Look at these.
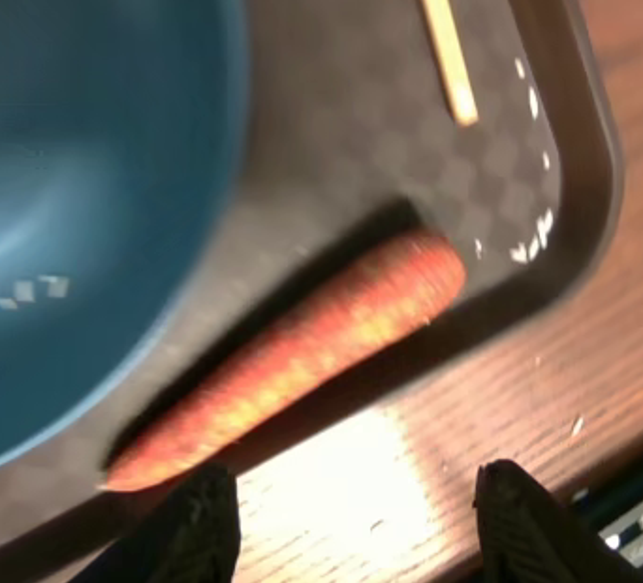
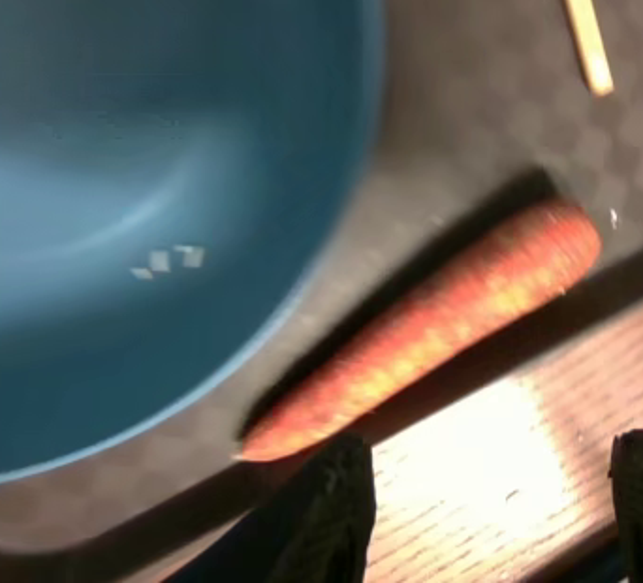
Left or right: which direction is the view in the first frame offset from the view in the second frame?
right
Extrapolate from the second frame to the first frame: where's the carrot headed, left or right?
left
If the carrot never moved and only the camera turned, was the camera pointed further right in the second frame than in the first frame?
no
